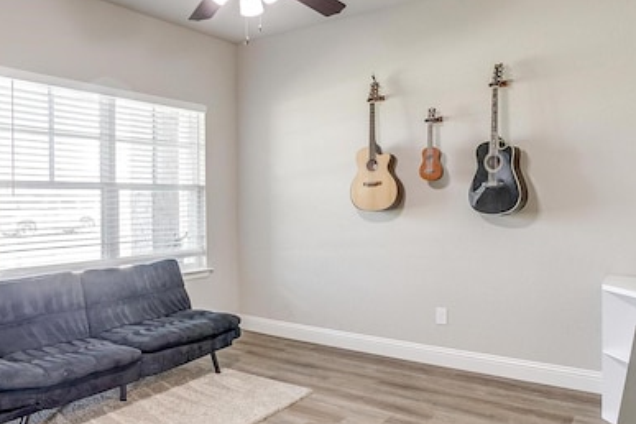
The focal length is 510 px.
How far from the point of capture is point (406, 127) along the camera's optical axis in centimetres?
394

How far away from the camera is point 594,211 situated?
10.7ft

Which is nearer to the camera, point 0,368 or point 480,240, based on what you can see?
point 0,368

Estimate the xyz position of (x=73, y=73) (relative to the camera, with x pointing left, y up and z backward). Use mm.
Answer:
(1748, 993, -3577)

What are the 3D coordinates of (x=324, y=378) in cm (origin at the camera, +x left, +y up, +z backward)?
(-4, -116, -356)

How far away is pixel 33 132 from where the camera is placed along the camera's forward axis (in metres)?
3.37

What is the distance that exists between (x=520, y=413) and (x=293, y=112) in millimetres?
2945

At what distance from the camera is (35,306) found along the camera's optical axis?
313 cm

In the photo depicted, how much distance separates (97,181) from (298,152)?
169 cm

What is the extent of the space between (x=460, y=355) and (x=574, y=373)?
740mm

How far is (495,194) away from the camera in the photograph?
3.42 m

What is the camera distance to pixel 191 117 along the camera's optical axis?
4548 mm

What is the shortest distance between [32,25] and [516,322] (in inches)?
152

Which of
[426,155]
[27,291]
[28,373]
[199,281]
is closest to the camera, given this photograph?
[28,373]

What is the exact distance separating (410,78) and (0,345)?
10.7 ft

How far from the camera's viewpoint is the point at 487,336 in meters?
3.64

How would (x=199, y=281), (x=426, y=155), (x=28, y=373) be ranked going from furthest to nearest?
(x=199, y=281), (x=426, y=155), (x=28, y=373)

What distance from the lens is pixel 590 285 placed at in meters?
3.27

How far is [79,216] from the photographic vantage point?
144 inches

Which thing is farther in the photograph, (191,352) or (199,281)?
(199,281)

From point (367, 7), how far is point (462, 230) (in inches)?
74.0

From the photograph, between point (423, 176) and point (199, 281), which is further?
point (199, 281)

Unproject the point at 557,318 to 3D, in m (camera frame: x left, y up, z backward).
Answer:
(-1.58, -0.69, -3.38)
